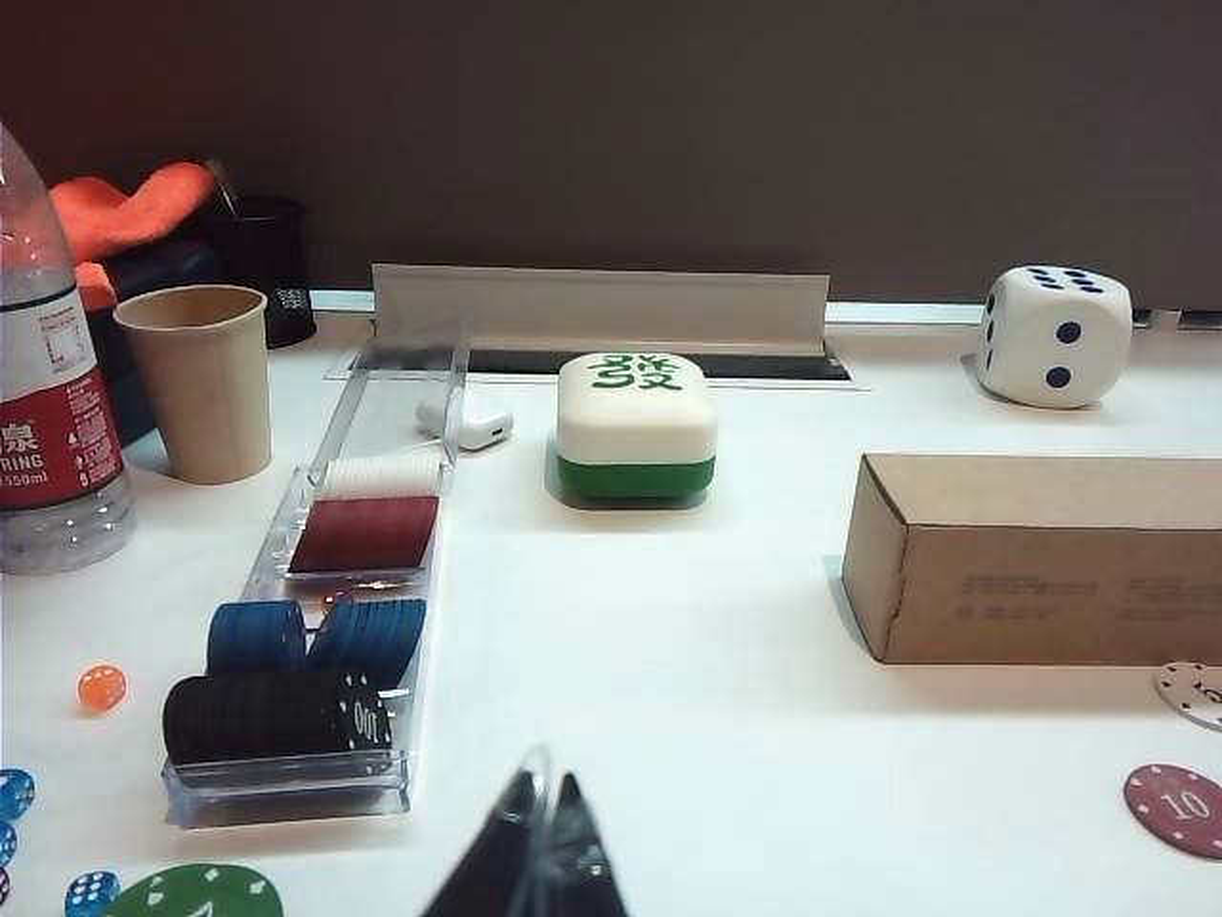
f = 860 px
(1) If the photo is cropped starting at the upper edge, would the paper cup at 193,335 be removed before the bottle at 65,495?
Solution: Yes.
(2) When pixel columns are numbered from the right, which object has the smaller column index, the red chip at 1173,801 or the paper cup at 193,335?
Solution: The red chip.
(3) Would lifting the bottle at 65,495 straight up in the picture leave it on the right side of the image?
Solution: No.
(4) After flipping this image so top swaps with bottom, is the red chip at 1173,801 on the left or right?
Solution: Right.
